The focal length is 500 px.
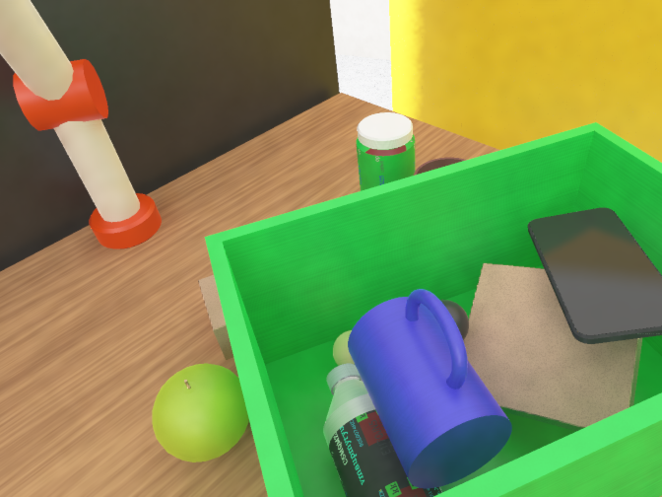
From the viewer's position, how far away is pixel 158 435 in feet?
1.36

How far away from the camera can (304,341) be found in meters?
0.51

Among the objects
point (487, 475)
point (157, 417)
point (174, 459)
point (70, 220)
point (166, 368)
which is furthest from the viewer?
point (70, 220)

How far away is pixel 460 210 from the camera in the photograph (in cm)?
46.6

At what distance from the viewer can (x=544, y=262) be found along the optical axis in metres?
0.41

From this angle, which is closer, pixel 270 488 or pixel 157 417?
pixel 270 488

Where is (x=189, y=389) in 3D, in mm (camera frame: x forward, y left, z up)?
(414, 115, -114)

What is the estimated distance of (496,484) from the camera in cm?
23.8

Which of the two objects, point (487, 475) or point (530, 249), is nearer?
point (487, 475)

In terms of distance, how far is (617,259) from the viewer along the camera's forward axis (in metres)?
0.39

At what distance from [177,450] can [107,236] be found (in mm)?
349

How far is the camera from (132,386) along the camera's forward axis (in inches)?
20.24

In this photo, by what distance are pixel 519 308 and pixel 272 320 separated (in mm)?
224

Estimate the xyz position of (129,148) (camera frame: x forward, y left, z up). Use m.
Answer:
(0.738, 0.289, 0.144)

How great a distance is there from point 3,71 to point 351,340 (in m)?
0.52

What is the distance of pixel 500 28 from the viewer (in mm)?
819

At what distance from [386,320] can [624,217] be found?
264mm
